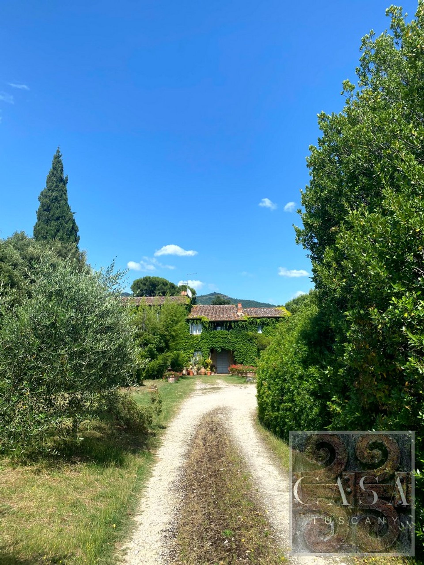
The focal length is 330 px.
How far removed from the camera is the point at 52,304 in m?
7.95

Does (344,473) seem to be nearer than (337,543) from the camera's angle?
No

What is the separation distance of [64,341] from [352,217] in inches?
281

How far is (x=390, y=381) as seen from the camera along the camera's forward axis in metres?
4.96

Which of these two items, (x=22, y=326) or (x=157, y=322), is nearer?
(x=22, y=326)

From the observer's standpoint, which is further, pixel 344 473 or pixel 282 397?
pixel 282 397

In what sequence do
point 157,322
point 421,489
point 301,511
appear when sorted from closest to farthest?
1. point 421,489
2. point 301,511
3. point 157,322

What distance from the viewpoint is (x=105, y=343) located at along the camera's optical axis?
851cm

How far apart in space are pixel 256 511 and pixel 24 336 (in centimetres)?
631

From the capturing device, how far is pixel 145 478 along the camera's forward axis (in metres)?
8.34

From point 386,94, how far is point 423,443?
874cm

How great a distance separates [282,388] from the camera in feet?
34.9

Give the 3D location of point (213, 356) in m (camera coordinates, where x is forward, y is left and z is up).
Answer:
(40.00, -0.18, -9.06)

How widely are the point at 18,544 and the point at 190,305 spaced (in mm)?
36281

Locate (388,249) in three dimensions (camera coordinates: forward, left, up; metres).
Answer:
(4.94, -2.66, 0.51)

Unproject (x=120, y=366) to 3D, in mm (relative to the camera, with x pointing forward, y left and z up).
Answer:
(9266, 2594, -2375)

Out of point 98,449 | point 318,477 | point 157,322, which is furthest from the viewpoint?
point 157,322

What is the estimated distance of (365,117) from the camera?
8648 millimetres

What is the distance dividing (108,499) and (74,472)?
138 cm

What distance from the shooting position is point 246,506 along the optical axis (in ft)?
21.0

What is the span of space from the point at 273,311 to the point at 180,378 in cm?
1529

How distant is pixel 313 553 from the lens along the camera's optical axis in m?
4.94

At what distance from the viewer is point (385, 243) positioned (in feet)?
16.5
